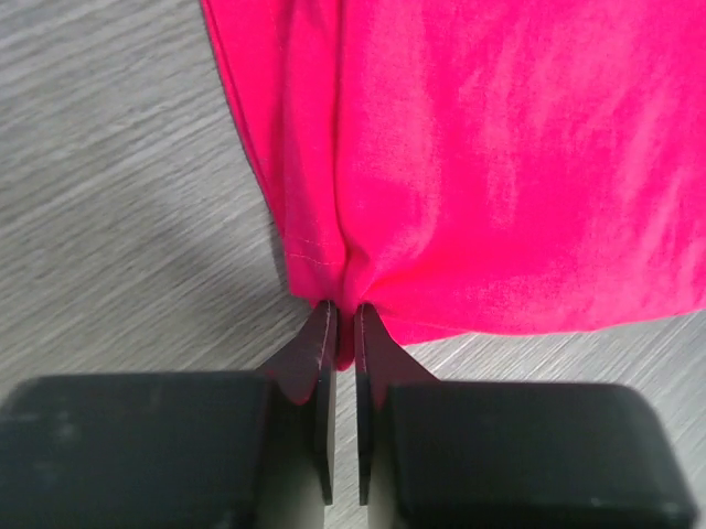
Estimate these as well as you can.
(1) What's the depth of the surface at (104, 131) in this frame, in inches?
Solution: 4.8
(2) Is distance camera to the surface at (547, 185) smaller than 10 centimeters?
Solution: No.
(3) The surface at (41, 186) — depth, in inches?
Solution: 4.7
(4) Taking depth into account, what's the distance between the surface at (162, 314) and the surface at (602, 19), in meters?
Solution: 0.211
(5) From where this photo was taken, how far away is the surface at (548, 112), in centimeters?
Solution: 17.9
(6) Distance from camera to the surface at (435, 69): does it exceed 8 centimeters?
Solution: Yes.
